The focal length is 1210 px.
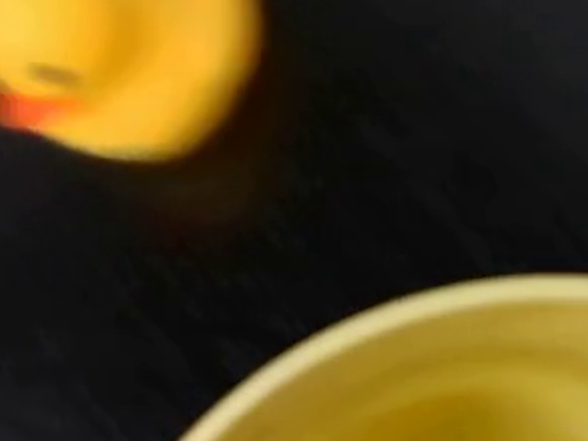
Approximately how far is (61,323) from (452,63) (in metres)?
0.089

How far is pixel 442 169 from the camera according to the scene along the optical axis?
0.223 meters

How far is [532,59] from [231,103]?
0.192 ft

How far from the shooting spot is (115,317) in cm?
23.2

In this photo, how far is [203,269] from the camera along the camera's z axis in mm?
230

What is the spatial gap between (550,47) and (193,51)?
0.066 m

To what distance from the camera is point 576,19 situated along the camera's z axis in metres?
0.225

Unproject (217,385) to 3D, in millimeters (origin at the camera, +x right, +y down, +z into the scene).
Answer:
(-14, 30, 223)

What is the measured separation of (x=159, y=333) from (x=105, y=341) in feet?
0.036

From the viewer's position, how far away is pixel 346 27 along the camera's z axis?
0.238 metres

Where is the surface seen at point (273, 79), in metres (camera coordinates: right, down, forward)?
(-0.004, -0.028, 0.239)

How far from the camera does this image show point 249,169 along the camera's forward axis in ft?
0.770

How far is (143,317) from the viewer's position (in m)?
0.231

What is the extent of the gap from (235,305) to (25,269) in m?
0.044

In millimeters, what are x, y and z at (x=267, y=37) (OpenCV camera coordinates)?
(-5, -36, 241)

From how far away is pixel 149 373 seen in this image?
8.94 inches

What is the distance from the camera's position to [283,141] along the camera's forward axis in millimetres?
235
